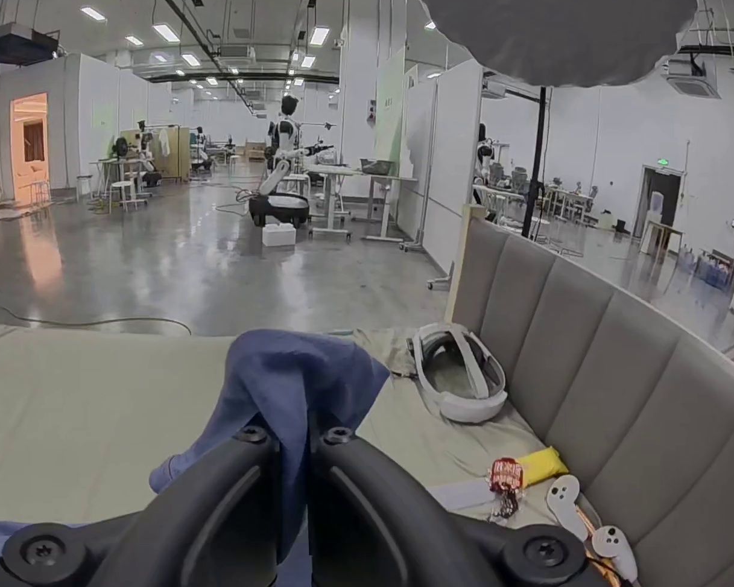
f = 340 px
How do pixel [149, 65] and the headset compare, which is closer to the camera? -> headset
Report the depth value at pixel [114, 210]. I need it in m. Leave out the unit. -> 4.07
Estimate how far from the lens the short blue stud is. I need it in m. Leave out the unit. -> not in view
